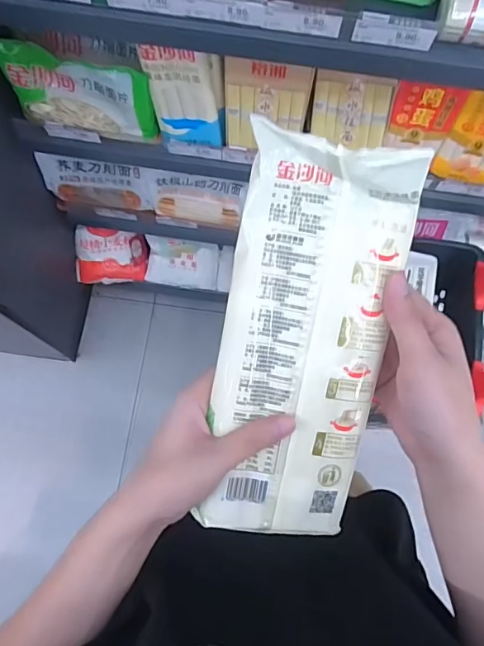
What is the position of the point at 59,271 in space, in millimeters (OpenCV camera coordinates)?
(-528, -150, 1388)

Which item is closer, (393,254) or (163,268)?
(393,254)

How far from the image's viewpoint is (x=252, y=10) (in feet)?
1.988

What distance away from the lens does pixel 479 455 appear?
0.999ft

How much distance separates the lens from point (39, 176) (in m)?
1.122

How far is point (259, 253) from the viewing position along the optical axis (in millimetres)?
311

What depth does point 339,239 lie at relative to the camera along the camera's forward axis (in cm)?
30.5

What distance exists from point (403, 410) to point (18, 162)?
3.344 feet

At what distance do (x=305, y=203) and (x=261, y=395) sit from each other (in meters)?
0.131

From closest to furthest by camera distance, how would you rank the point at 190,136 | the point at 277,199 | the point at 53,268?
1. the point at 277,199
2. the point at 190,136
3. the point at 53,268

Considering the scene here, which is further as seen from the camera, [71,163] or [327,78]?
[71,163]

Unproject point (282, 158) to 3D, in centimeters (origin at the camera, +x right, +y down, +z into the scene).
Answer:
(2.5, -10.4, 30.1)

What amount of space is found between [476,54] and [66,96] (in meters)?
0.658

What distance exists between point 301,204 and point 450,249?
34.87 inches

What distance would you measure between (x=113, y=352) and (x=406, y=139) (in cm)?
112.6

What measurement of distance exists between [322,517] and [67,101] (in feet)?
2.703

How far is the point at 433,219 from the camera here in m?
1.091

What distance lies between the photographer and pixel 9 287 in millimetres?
1199

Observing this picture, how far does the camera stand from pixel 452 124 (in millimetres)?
825

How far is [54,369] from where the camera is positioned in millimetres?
1580

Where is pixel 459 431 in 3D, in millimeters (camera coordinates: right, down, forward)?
(135, 67, 297)

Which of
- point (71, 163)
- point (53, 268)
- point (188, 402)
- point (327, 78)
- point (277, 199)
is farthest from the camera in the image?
point (53, 268)

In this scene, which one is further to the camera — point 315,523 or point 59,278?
point 59,278
